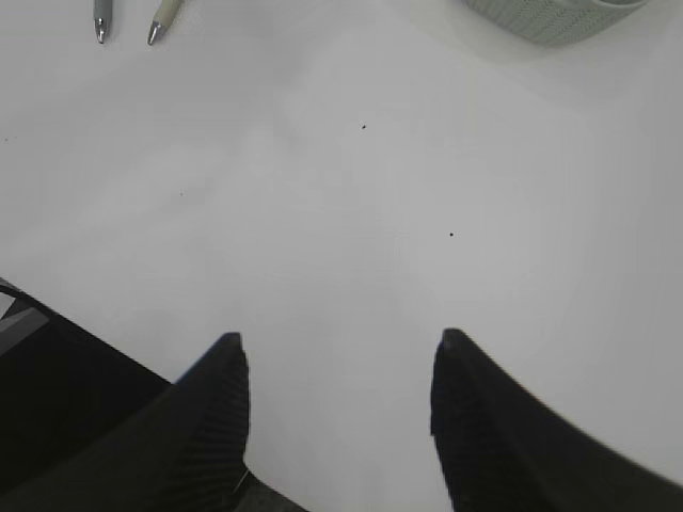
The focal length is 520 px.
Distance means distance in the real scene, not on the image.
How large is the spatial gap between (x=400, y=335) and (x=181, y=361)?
0.518 ft

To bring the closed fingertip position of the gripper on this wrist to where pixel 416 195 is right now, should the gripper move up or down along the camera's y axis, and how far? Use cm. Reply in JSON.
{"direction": "up", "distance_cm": 5.6}

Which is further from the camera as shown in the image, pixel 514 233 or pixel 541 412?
pixel 514 233

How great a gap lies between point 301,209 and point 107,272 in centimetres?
14.6

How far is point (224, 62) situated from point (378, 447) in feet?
0.999

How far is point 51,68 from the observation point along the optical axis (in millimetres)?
391

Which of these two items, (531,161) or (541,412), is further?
(531,161)

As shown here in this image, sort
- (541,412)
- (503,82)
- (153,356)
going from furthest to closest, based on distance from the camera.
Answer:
(503,82) > (153,356) > (541,412)

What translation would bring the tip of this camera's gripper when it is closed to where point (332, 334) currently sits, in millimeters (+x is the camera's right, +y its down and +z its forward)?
(-7, 46, 259)

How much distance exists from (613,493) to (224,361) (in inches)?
2.62

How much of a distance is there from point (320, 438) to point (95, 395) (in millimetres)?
170

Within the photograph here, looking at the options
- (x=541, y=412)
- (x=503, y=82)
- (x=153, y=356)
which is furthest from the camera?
(x=503, y=82)

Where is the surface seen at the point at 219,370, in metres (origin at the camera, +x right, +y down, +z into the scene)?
(-0.023, 0.025, 0.096)

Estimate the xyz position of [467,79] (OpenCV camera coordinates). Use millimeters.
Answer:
(96, -120, 403)

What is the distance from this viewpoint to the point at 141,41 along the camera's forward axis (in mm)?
396

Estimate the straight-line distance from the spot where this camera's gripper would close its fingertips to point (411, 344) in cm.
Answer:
27.1

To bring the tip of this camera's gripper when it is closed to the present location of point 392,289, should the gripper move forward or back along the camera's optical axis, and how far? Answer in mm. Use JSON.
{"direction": "forward", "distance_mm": 264}

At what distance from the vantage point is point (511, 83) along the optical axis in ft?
1.327

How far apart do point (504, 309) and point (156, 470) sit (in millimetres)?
351

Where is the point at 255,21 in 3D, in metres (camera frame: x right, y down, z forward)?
(-0.067, -0.163, 0.401)

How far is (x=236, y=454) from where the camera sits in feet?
0.348

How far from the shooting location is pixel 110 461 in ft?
0.230

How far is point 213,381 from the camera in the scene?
92 millimetres

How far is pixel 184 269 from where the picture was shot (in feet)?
1.249

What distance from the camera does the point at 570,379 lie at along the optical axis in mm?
384

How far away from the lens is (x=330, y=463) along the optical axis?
1.220ft
